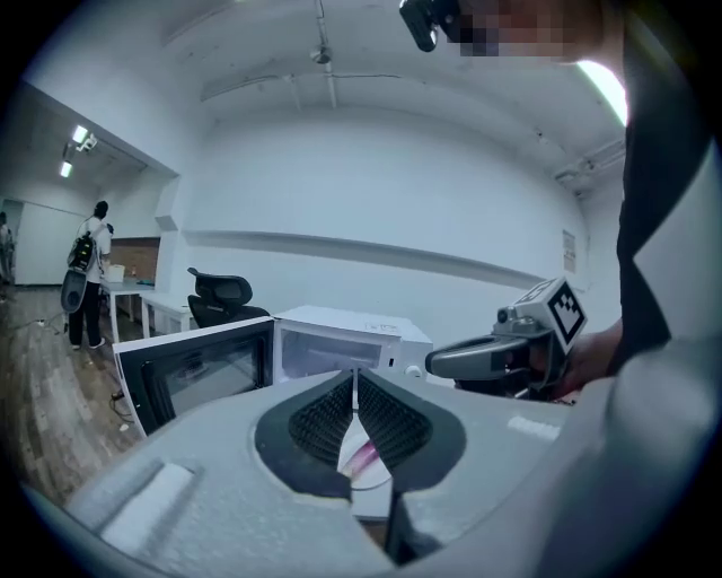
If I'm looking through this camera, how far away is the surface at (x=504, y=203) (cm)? 138.9 centimetres
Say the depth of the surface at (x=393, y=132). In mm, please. 1397 millimetres
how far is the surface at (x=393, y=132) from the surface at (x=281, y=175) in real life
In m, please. 1.227 metres
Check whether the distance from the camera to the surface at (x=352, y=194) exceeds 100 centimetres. Yep
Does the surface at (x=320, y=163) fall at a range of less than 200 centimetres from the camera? Yep
